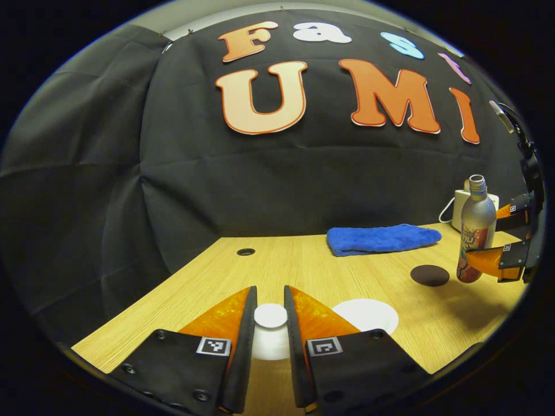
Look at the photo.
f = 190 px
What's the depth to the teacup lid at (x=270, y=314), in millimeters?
I'd say 100 millimeters.

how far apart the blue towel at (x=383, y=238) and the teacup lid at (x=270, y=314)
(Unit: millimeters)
It comes to 497 millimeters.

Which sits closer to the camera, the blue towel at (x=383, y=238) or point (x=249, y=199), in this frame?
That would be the blue towel at (x=383, y=238).

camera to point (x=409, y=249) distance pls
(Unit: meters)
It's 0.424 meters away.

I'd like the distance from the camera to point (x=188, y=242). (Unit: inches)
26.2 inches, roughly.

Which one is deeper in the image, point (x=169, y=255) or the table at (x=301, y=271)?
Point (x=169, y=255) is farther.

